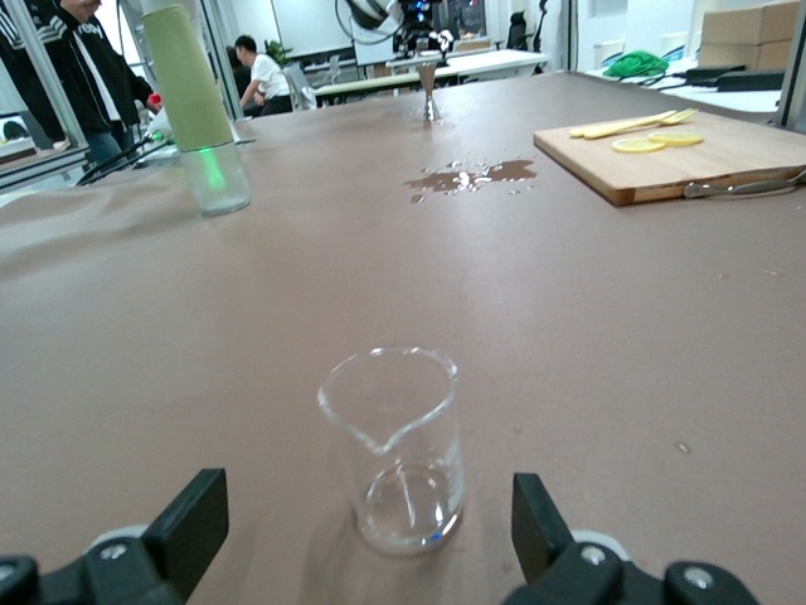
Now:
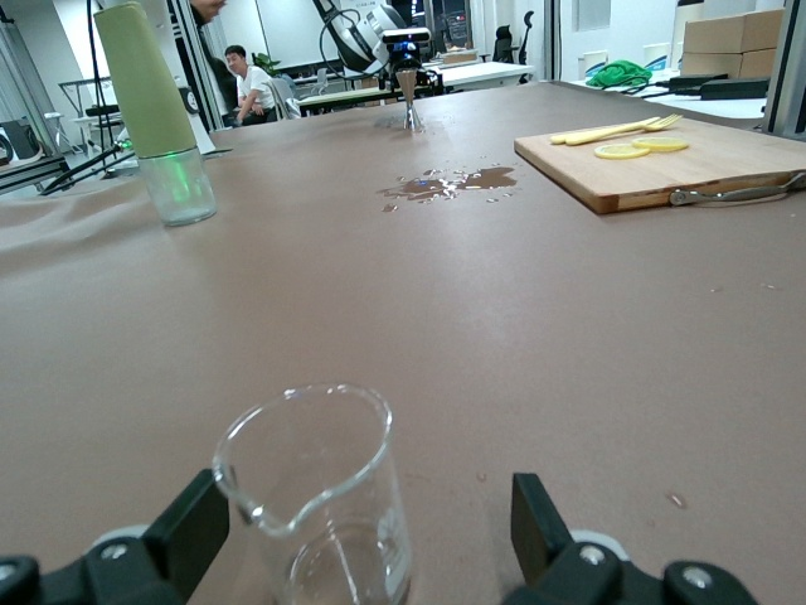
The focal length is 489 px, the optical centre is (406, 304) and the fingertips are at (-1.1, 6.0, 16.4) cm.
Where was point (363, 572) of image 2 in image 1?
[421, 501]
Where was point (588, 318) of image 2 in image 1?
[606, 300]
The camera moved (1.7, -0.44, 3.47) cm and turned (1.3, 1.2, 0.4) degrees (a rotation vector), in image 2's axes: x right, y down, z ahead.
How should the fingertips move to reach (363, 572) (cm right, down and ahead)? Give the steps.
In image 1: (421, 501)
Lens distortion: small
Corrected for the turn = (421, 501) rotated by (-1.3, -1.2, -0.4) degrees = (412, 514)
Parallax in y = 514 - 572 = -58 px
Pixels from centre = 514 - 304 = 210 px
Depth = (focal length * move down - pixels from centre * move ahead) / parallax = (489 * (-0.44) - 210 * 3.47) / (-58) = (-215.16 - 728.7) / (-58) = -943.86 / (-58) = 16.3 cm
Right of the camera = (x - centre x) * depth / focal length = (363 - 406) * 16.3 / 489 = -1.4 cm
Down from the camera = (y - centre y) * depth / focal length = (572 - 304) * 16.3 / 489 = 8.9 cm
Offset = (right, down, depth) - fingertips = (-1.4, 8.9, 16.3) - (-1.1, 6.0, 16.4) = (-0.3, 2.9, -0.1) cm
Between the fingers? no
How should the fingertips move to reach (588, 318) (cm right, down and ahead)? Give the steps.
In image 1: (606, 300)
Lens distortion: small
Corrected for the turn = (606, 300) rotated by (-1.3, -1.2, -0.4) degrees = (594, 310)
Parallax in y = 310 - 318 = -8 px, too small to triangulate
Estimated depth ~ 27.4 cm
Right of the camera = (x - centre x) * depth / focal length = (588 - 406) * 27.4 / 489 = 10.2 cm
Down from the camera = (y - centre y) * depth / focal length = (318 - 304) * 27.4 / 489 = 0.8 cm
Offset = (right, down, depth) - fingertips = (10.2, 0.8, 27.4) - (-1.1, 6.0, 16.4) = (11.3, -5.2, 11.0) cm
Between the fingers? no
